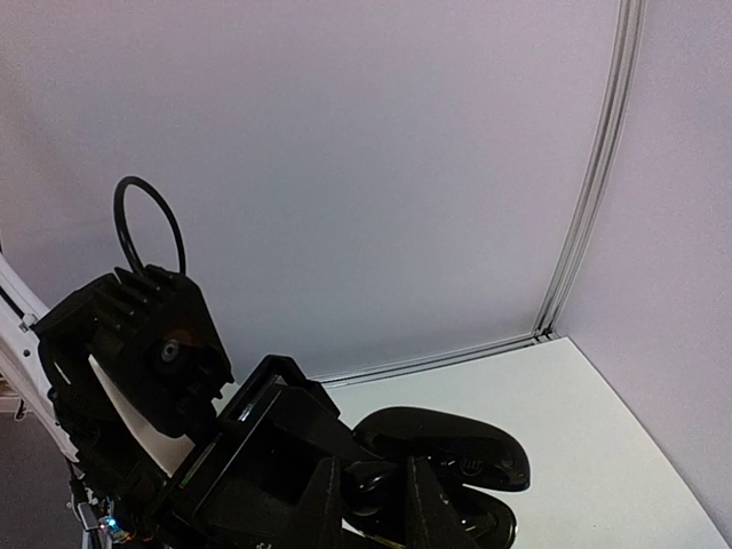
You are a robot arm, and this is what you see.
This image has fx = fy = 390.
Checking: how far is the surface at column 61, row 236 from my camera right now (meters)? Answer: I'd say 0.395 meters.
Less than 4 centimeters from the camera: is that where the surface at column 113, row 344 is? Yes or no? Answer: No.
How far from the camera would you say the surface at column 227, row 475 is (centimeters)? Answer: Somewhere near 12.5 centimeters.
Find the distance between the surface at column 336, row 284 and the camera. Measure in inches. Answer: 22.4 inches.
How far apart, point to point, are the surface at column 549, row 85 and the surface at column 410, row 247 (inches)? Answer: Roughly 12.9 inches in a straight line.
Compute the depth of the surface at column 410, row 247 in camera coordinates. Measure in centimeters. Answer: Its depth is about 57.2 centimeters.
